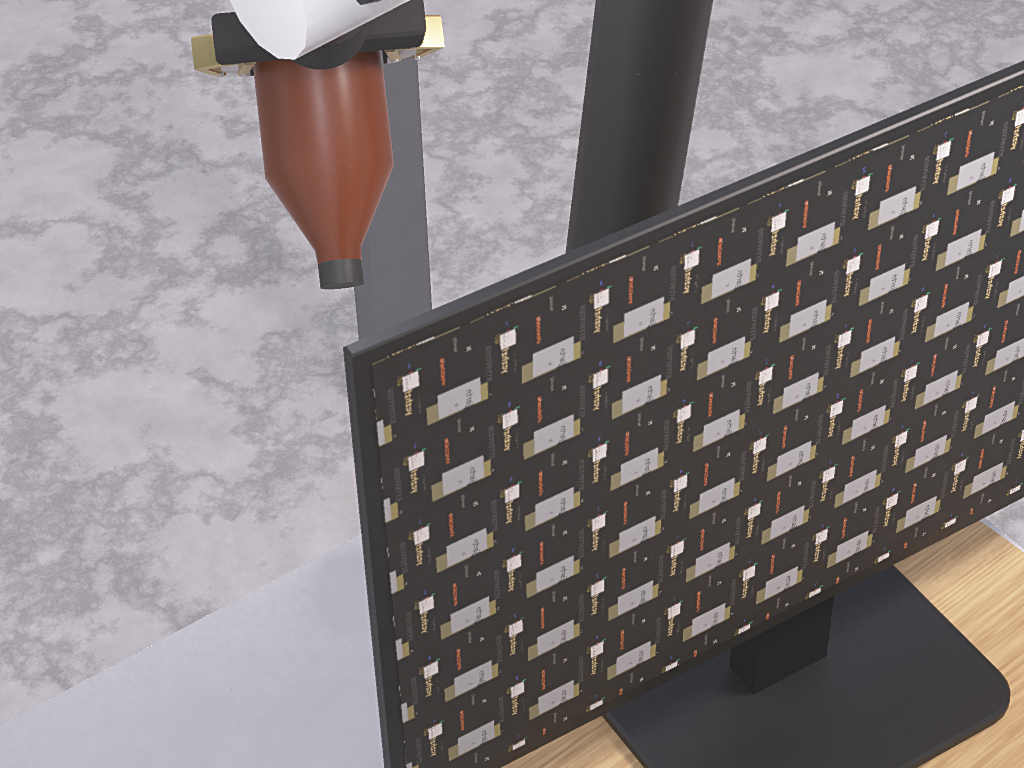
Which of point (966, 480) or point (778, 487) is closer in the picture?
point (778, 487)

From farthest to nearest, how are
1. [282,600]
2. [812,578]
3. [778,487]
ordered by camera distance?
[282,600] > [812,578] > [778,487]

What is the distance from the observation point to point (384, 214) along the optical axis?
99.25 inches

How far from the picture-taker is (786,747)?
1.29m

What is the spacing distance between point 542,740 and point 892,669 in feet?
0.82

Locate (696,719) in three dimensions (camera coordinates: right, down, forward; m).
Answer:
(0.110, 0.200, 1.310)

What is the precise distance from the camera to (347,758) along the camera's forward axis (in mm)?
1307

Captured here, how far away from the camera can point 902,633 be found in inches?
53.33

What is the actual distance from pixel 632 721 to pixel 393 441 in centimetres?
38.8

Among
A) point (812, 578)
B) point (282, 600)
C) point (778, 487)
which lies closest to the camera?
point (778, 487)

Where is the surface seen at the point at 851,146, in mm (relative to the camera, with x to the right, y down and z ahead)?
(161, -112, 1039)

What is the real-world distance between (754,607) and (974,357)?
0.19 m

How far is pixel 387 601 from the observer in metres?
1.06

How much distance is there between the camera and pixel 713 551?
1184 mm

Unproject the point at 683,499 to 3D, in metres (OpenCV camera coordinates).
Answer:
(0.089, 0.060, 1.139)

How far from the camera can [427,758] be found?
3.787 feet

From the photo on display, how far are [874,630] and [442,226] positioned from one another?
69.31 inches

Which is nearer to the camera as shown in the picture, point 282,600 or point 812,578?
point 812,578

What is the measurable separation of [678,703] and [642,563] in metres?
0.19

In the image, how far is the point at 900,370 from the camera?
1.18 metres

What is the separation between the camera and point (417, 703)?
1.12m
